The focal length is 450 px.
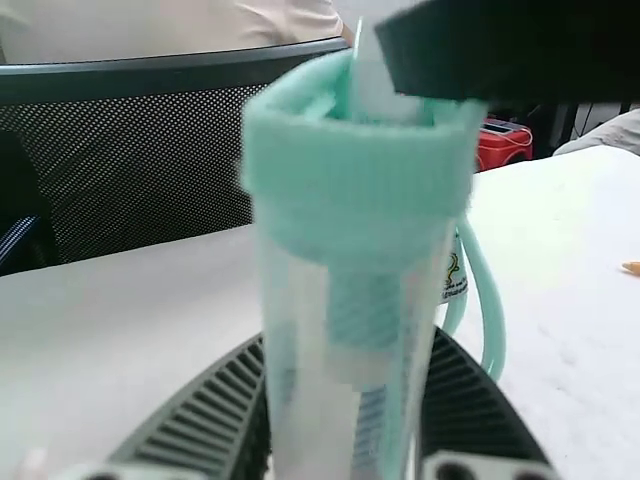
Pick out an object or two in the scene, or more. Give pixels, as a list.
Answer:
- clear mint-trimmed zip pouch (350, 190)

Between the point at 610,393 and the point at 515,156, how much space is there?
5.452 feet

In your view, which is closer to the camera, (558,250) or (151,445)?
(151,445)

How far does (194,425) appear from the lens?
8.9 centimetres

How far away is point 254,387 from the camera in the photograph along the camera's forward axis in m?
0.101

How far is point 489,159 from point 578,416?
5.406 ft

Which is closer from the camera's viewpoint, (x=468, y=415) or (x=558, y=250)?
(x=468, y=415)

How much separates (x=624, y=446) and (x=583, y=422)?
0.022m

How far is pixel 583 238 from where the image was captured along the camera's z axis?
1.419 ft

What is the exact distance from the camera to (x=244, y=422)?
91 millimetres

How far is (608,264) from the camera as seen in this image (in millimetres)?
392

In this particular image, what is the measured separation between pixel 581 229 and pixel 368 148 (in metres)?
0.460

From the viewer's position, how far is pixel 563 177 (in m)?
0.565

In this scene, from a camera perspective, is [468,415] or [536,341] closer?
[468,415]

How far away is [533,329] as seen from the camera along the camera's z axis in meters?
0.326

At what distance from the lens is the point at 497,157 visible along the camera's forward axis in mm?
1756

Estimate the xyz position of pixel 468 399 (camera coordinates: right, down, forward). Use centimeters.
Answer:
(3.0, 3.2, 9.2)

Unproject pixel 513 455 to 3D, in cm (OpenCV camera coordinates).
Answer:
(3.3, 3.7, 7.7)
